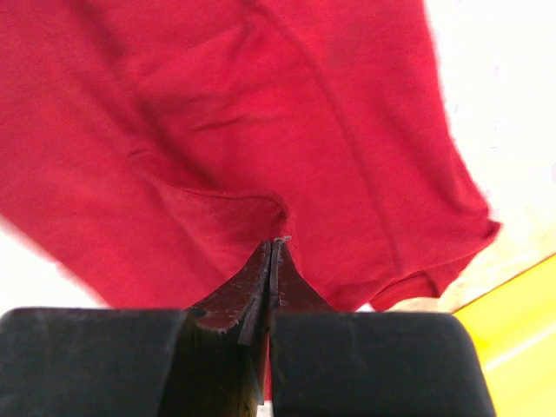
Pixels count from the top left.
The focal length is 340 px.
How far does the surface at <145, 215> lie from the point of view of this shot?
199 millimeters
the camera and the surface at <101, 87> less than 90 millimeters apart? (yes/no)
no
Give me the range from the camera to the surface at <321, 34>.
179 millimeters
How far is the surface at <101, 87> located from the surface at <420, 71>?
173 millimeters
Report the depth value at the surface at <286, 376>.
30 millimeters
